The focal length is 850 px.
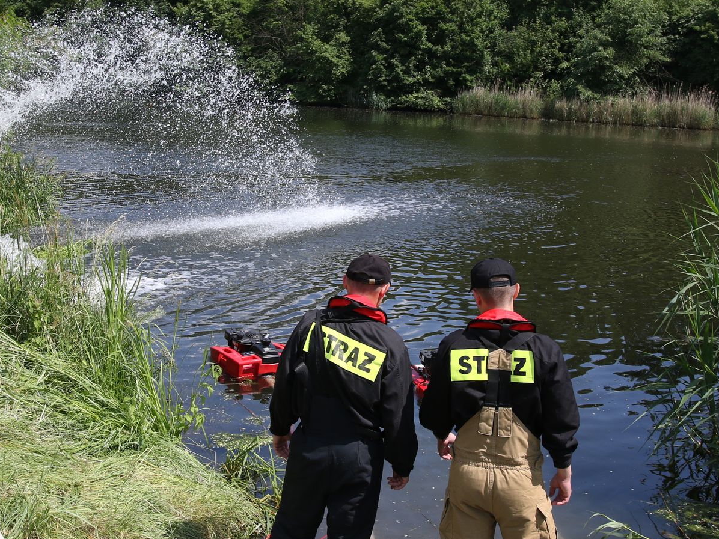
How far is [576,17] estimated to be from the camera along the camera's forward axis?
47043 mm

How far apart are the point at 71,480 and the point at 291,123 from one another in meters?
32.1

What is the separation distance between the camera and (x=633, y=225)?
16312 mm

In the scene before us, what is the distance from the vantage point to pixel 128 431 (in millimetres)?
5843

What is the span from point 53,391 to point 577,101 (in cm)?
3692

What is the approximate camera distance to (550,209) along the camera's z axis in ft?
58.3

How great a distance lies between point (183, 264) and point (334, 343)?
29.0 ft

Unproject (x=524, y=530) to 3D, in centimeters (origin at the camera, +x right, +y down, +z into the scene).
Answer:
(73, 115, 377)

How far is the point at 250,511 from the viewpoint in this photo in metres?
5.11

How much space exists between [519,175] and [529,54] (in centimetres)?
2525

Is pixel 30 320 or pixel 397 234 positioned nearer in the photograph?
pixel 30 320

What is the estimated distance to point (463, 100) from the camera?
42.7 m

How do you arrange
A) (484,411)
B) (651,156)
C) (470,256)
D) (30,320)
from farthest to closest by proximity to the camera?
1. (651,156)
2. (470,256)
3. (30,320)
4. (484,411)

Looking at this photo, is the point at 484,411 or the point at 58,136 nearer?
the point at 484,411

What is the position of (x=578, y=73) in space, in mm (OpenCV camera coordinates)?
(10778, -9673, 42173)

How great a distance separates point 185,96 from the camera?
4274 centimetres

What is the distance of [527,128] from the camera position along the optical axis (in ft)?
115

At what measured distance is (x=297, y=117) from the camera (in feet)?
130

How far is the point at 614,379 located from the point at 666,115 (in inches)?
1185

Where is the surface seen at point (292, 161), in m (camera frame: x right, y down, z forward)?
(-1.87, -3.01, 23.60)

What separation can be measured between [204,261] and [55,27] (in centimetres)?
3651

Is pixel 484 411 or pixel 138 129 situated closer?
pixel 484 411

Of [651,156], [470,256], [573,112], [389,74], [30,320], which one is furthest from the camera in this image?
[389,74]
